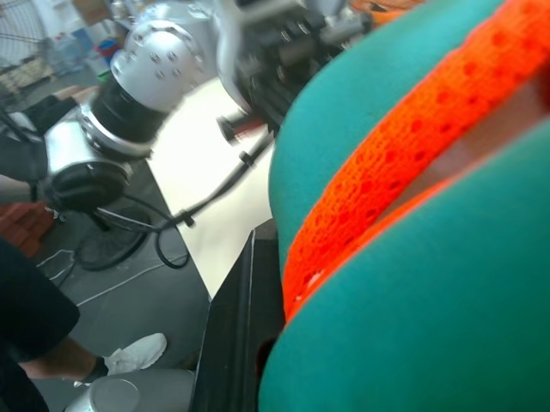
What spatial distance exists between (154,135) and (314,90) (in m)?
0.230

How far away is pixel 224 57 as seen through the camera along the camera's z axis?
0.573 feet

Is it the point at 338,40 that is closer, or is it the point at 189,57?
the point at 338,40

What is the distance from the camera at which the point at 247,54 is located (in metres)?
0.164

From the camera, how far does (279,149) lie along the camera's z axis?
7.1cm

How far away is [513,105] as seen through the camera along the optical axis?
2.01 inches

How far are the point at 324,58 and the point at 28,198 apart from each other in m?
0.289

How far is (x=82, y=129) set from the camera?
10.37 inches

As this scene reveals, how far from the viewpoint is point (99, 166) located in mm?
265

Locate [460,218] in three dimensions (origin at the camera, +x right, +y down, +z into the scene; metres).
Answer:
(0.028, 0.002, 0.049)

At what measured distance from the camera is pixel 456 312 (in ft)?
0.160

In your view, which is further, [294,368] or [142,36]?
[142,36]

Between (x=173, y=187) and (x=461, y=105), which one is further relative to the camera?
(x=173, y=187)

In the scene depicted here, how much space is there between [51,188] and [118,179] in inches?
1.93

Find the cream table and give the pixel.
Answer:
[206, 190]

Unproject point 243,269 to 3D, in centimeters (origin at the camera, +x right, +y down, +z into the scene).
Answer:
(-0.6, 1.3, 7.1)

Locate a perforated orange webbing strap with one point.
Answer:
(404, 163)

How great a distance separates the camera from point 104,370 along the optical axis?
918mm

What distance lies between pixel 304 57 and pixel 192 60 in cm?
10.0
